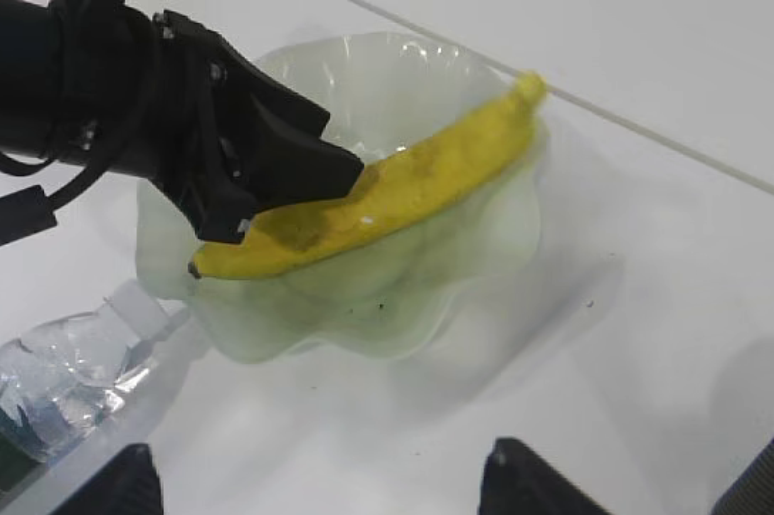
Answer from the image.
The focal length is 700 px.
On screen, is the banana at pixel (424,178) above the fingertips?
yes
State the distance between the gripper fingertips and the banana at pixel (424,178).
10.5 inches
